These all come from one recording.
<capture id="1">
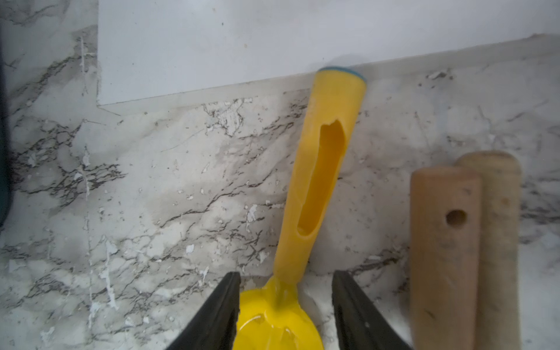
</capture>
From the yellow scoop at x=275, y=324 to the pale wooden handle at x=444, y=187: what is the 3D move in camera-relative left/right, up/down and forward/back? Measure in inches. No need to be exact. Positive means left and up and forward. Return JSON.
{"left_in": -3, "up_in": 3, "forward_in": -1}
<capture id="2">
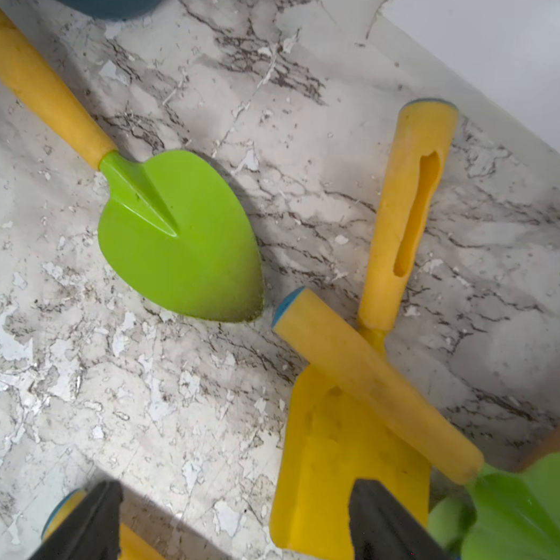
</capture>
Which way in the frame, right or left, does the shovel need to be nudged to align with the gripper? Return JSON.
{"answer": "right"}
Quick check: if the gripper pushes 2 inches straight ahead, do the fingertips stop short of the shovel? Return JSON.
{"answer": true}
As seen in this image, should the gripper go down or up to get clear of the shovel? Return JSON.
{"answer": "down"}
